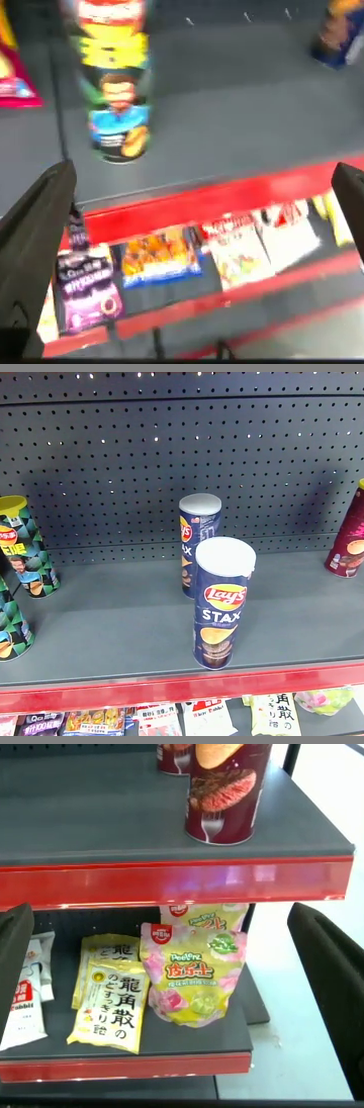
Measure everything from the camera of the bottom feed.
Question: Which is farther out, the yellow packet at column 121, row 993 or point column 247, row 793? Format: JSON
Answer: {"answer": "yellow packet at column 121, row 993"}

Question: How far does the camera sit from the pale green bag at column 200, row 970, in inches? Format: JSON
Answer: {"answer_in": 22.2}

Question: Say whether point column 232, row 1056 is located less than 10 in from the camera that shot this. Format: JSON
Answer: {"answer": false}

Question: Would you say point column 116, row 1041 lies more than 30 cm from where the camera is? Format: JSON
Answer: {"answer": true}

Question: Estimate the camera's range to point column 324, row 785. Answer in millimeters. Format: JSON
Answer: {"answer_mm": 2578}

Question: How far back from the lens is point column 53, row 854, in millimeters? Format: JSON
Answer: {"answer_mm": 275}

